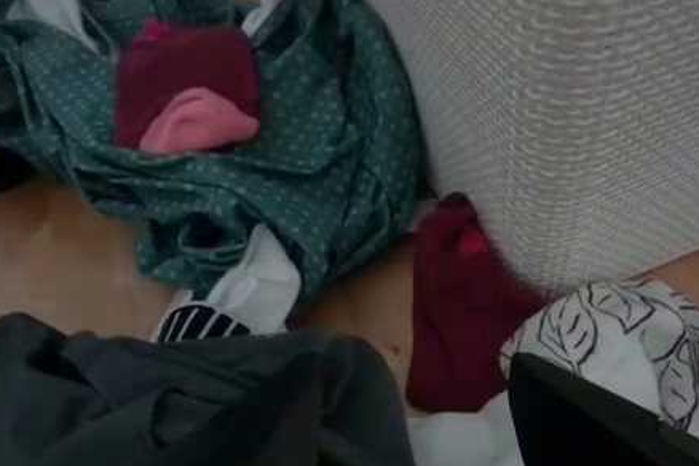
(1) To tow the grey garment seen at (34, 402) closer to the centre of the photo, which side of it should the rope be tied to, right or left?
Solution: right
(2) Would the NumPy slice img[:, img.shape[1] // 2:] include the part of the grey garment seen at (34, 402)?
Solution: no
